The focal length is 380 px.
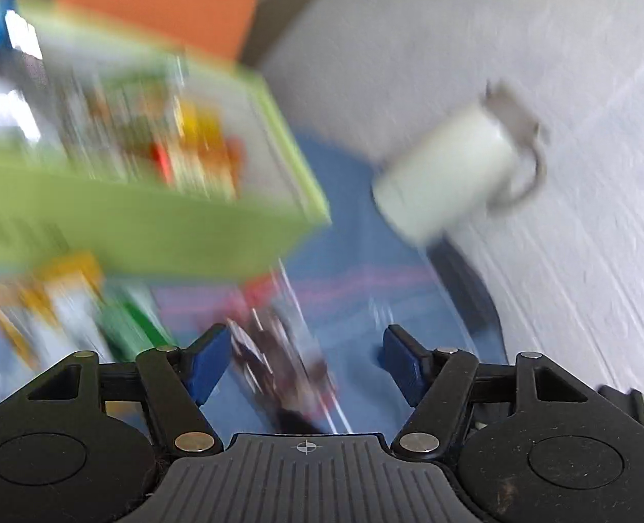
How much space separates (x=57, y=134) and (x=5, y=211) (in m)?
0.051

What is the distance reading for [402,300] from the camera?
441mm

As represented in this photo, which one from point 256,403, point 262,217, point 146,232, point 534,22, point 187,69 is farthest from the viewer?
point 534,22

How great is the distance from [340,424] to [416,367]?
7.15 inches

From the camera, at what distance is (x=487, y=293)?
0.572m

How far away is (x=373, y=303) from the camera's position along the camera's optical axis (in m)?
0.392

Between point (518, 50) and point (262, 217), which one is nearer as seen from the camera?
point (262, 217)

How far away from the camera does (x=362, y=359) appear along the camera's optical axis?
330 millimetres

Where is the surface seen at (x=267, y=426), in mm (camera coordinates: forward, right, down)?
(228, -34, 106)

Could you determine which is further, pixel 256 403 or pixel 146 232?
pixel 256 403

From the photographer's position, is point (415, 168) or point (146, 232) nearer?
point (146, 232)

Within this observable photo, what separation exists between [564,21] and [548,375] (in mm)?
699

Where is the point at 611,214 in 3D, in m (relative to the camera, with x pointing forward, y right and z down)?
(0.445, 0.429, -0.064)

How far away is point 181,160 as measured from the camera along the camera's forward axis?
0.764ft

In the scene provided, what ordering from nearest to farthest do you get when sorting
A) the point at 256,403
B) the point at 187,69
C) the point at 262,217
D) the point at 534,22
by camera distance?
1. the point at 262,217
2. the point at 256,403
3. the point at 187,69
4. the point at 534,22

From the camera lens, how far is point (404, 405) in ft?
1.094

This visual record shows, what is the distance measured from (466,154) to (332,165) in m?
0.189

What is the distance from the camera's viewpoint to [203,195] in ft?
0.574

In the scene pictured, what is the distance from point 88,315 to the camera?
0.512 ft

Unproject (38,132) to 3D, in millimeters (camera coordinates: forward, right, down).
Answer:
(142, -140, -62)

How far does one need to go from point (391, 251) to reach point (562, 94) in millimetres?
397

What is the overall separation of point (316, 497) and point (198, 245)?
0.179m

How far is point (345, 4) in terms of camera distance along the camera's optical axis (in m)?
0.822
